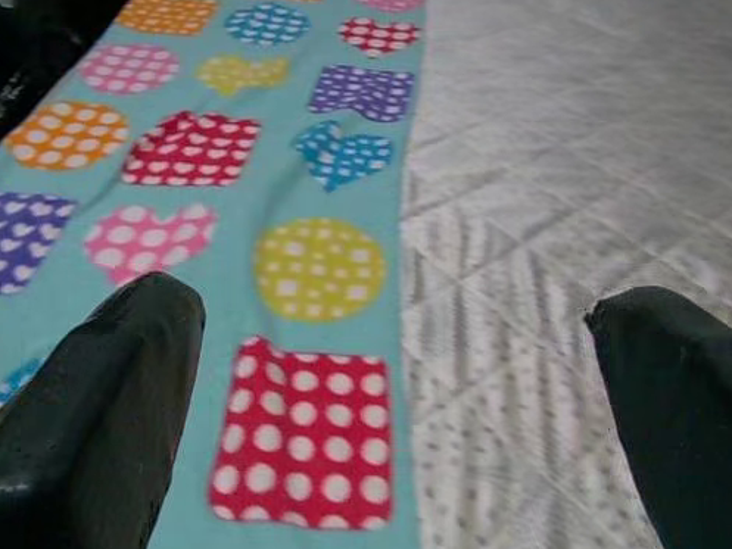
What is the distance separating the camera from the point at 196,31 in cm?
90.0

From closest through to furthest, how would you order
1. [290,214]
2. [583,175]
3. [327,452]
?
[327,452], [290,214], [583,175]

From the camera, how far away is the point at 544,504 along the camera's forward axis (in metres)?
0.437

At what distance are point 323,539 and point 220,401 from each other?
13.2 cm

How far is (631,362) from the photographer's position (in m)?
0.092

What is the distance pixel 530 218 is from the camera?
0.667m

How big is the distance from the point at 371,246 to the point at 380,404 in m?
0.184

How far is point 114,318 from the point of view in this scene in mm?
77

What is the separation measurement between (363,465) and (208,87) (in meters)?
0.567

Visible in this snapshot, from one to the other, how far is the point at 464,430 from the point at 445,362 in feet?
0.216

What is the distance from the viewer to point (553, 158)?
2.478ft

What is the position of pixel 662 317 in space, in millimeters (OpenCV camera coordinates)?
(42, 6, 86)

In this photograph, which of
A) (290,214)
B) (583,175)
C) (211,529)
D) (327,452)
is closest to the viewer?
(211,529)

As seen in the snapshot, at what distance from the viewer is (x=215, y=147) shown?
0.698m

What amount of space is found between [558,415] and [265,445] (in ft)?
0.783

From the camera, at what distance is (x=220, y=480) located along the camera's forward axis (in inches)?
16.36

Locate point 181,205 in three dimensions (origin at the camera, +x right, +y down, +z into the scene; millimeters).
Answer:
(-193, -72, 621)

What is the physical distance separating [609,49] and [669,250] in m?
0.498

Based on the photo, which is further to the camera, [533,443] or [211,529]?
[533,443]

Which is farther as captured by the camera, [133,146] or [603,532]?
[133,146]

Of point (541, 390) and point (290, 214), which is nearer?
point (541, 390)

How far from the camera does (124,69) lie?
80.4cm

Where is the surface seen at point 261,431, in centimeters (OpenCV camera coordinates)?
(-7.9, 11.9, 44.5)
